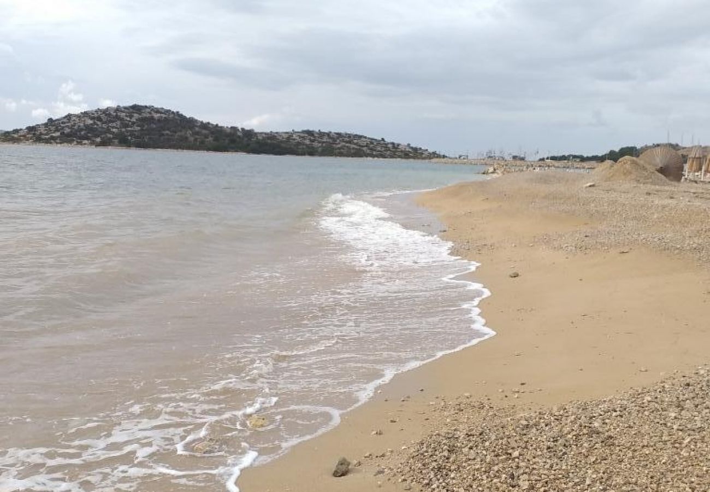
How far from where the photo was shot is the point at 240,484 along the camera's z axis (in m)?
3.97

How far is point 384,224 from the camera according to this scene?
66.4 ft

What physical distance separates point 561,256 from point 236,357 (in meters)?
7.38

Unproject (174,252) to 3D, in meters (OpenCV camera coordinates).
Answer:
(-4.07, 0.15, 13.23)

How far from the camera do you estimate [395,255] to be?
13688 mm

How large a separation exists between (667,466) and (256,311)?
19.7ft

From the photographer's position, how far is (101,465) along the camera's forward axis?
4.21 metres

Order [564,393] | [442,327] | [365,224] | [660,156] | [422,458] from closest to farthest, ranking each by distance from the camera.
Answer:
[422,458] → [564,393] → [442,327] → [365,224] → [660,156]

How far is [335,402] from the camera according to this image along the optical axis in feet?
17.5

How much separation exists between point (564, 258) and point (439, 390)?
6.68 m

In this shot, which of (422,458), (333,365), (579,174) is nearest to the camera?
(422,458)

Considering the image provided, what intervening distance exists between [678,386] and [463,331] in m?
2.98

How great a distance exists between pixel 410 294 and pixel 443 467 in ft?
19.1

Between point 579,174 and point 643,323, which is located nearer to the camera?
point 643,323

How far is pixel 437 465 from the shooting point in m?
3.79

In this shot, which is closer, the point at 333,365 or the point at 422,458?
the point at 422,458

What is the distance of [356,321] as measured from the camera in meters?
7.98

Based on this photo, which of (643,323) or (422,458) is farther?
(643,323)

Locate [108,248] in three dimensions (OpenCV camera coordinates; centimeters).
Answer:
(-550, 5, 1309)

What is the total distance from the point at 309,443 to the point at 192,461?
34.9 inches

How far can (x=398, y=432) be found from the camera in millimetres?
4645

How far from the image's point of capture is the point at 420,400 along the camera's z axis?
532 centimetres

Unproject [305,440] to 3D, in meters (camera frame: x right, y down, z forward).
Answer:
(-0.39, 1.53, 4.61)
